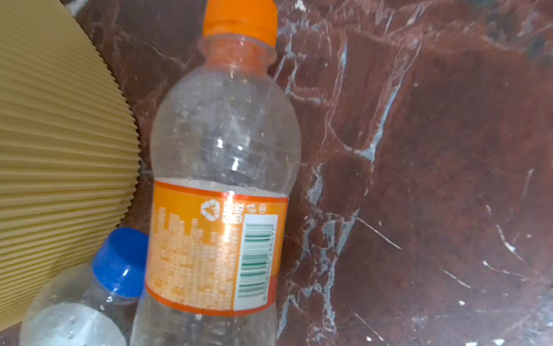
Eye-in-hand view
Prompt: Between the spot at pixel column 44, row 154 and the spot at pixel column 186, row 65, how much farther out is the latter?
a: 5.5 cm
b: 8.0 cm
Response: a

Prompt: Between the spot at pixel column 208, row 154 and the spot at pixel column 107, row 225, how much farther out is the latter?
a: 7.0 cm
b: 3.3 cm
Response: a

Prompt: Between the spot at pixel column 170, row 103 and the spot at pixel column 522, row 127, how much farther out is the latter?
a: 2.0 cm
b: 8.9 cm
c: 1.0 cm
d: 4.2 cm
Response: a

